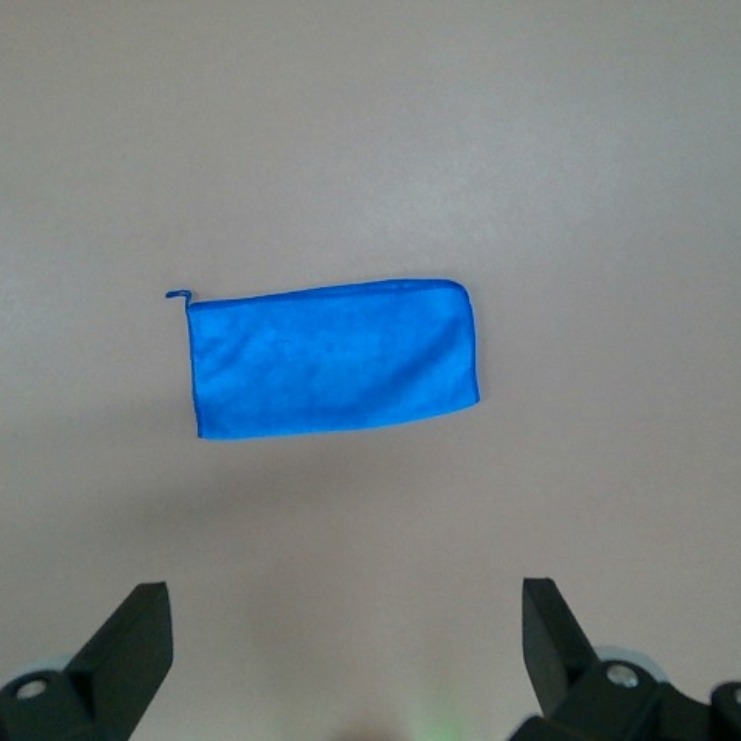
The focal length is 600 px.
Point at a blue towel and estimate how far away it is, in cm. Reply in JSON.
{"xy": [377, 354], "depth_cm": 63.0}
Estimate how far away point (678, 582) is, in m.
0.669
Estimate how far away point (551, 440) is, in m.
0.646
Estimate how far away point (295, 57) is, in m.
0.586
